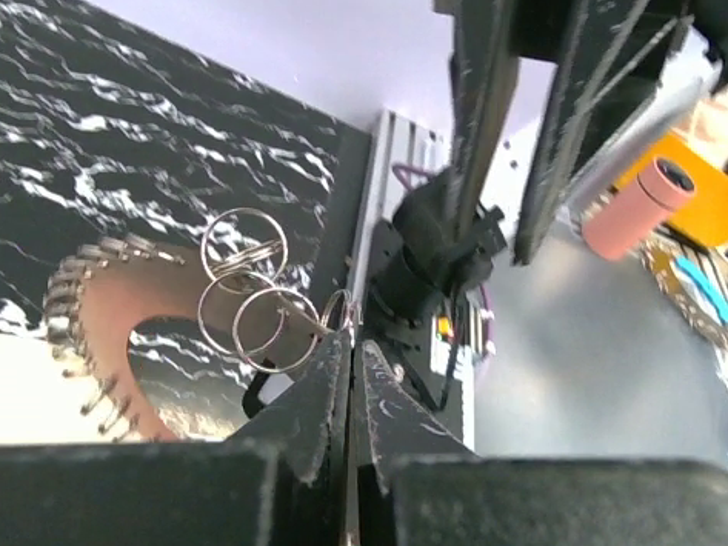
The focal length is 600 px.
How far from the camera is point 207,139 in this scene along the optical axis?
0.602 m

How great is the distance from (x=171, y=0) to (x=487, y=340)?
1.708 feet

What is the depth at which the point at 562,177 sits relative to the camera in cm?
14.6

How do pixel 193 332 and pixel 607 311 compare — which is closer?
pixel 193 332

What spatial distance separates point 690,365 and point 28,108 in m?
0.775

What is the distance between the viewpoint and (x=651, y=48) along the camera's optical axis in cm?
17.1

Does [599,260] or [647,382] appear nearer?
[647,382]

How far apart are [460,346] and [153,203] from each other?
0.313m

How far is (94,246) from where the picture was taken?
1.550 ft

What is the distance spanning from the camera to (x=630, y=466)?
0.113ft

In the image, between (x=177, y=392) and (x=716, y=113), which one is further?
(x=716, y=113)

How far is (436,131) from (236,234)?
0.365 metres

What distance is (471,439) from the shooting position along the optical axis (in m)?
0.517

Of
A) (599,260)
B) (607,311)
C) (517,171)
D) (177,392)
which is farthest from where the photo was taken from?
(599,260)

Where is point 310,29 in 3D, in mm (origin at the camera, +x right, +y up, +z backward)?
(-63, 284, -700)

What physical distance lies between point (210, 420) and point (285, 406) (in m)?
0.355

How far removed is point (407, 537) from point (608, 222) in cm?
80.9

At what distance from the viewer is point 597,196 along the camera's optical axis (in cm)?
81.1

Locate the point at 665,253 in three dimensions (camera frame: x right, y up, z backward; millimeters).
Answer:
(440, 29, -872)

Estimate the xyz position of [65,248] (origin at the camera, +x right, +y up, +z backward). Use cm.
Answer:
(-22.9, 1.9, -45.9)

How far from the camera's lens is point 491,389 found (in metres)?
0.564

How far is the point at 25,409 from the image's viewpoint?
369 millimetres

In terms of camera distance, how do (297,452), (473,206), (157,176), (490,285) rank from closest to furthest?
(297,452) → (473,206) → (157,176) → (490,285)
